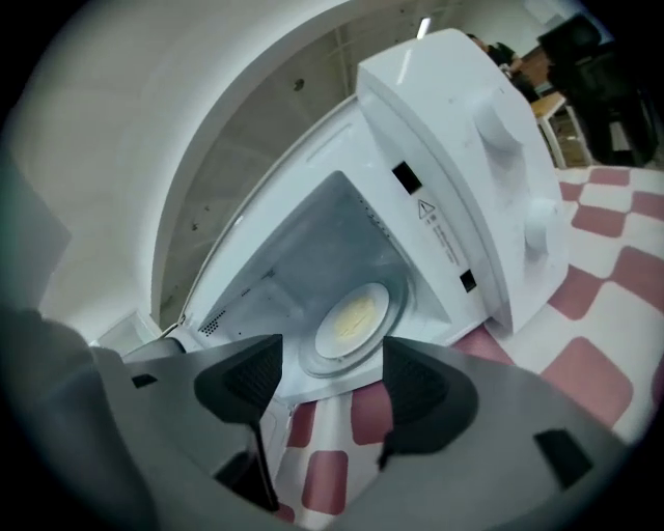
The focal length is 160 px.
Determine whether the spot at pixel (452, 195) is located at a distance greater than 4.6 cm from the camera. Yes or no?
Answer:
yes
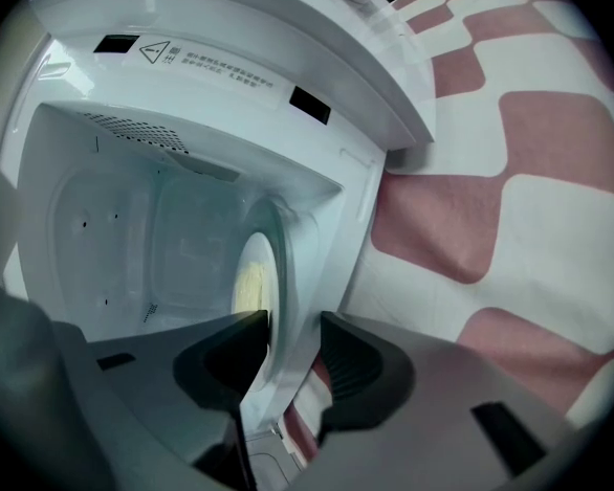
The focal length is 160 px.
Determine whether the spot at pixel (306, 257) is located at a distance greater than 20 cm from the camera. Yes or no?
Answer:
no
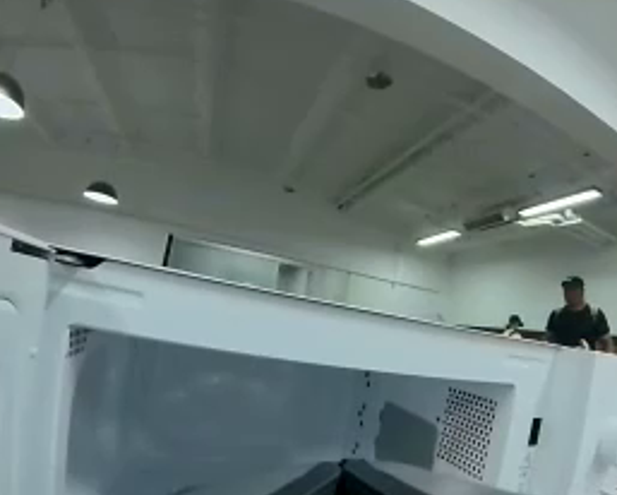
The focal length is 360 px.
Determine whether the spot at pixel (255, 253) is located at a distance greater than 1000 cm from the camera. Yes or no?
Answer:
no
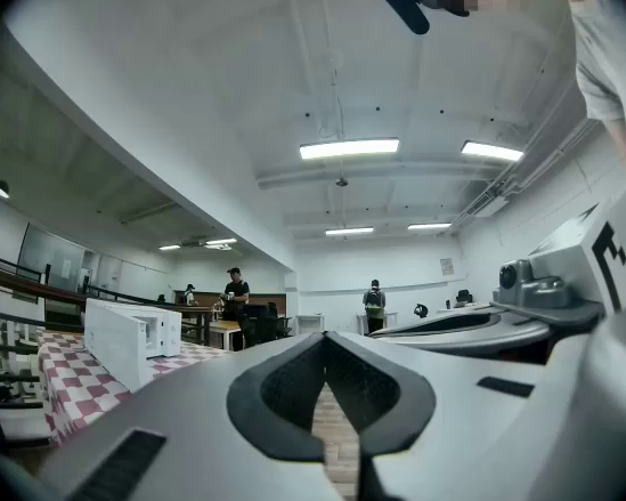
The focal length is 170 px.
Determine whether the spot at pixel (198, 289) is located at a distance greater than 1000 cm from the camera. Yes or no?
Answer:
no
